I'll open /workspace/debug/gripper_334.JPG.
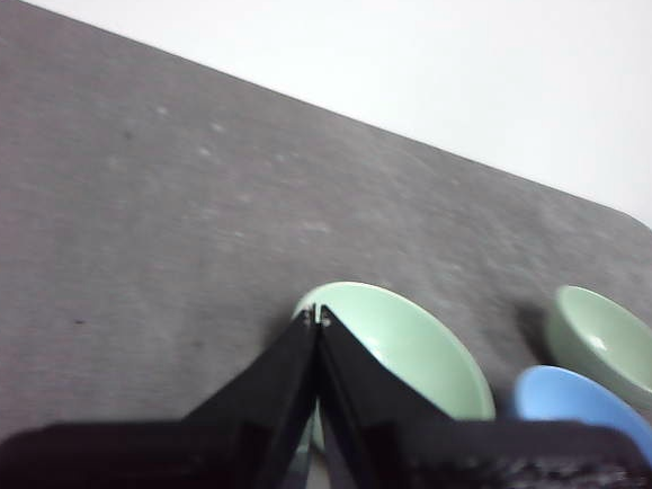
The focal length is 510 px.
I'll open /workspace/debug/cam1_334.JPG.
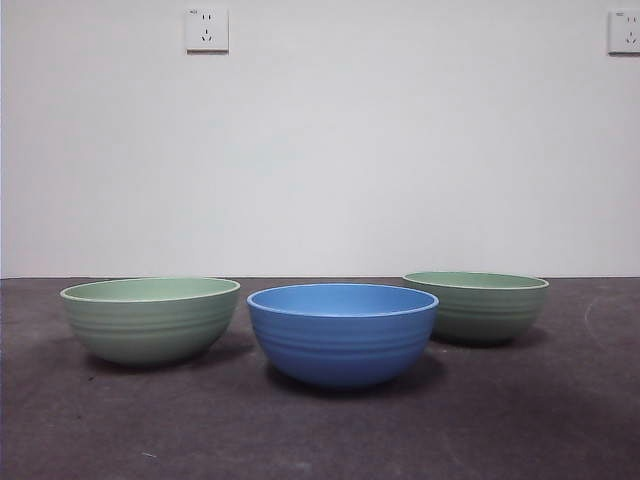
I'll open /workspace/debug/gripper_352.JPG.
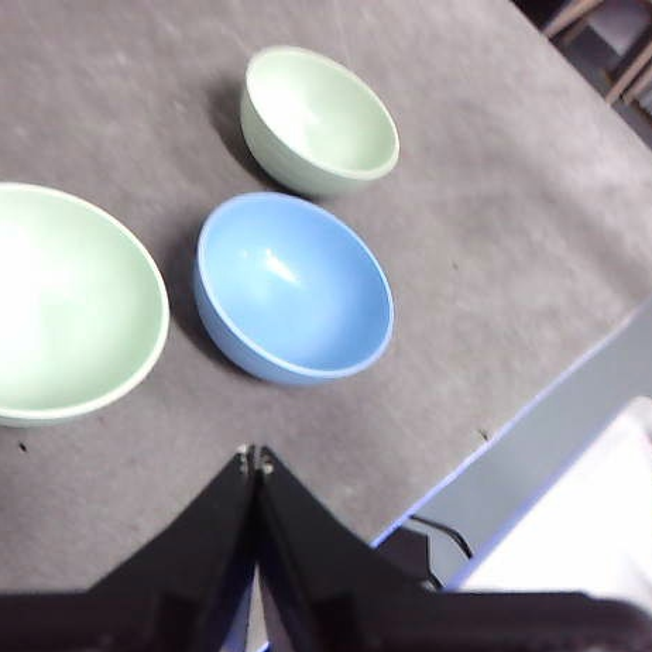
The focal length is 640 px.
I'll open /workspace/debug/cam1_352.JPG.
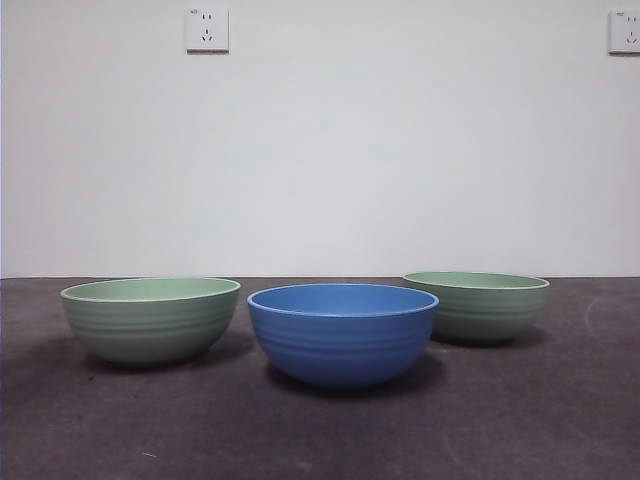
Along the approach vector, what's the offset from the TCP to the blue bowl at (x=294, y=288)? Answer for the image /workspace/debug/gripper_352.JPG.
332 millimetres
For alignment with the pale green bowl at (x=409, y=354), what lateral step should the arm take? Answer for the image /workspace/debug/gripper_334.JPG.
69 millimetres to the right
